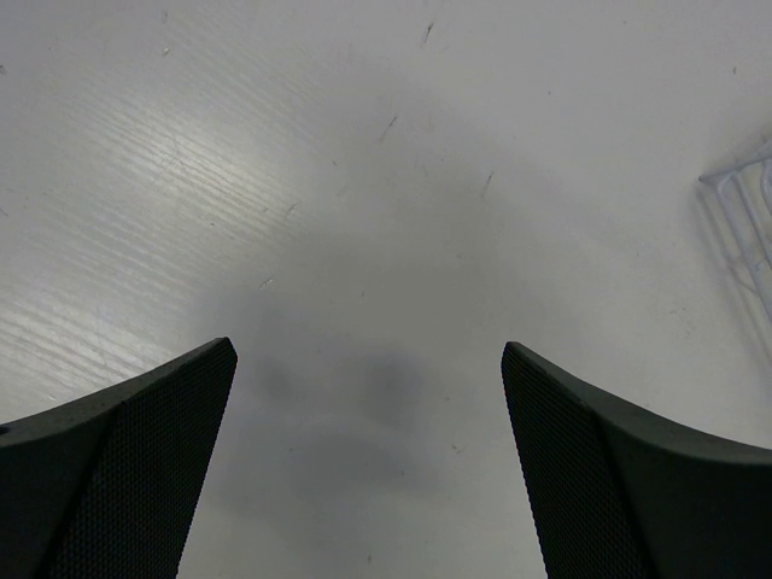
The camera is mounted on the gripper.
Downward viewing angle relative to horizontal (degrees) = 72
